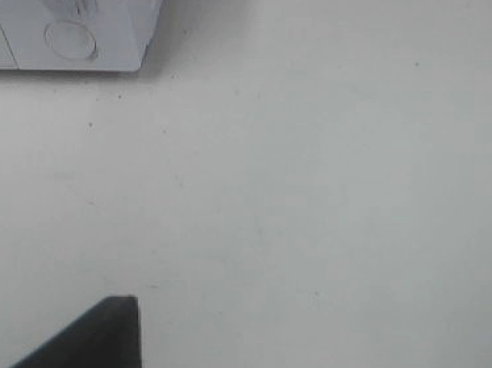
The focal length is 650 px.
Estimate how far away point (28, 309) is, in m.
0.391
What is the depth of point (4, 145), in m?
0.477
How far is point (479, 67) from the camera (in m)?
0.548
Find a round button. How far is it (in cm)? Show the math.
Position in the image: (69, 38)
Edges: (45, 40), (95, 40)
Size in pixels = 95 - 45 = 50 px
Physical size ≈ 3.6 cm
Distance = focal length · physical size / size in pixels = 650 · 3.6 / 50 = 46.8 cm
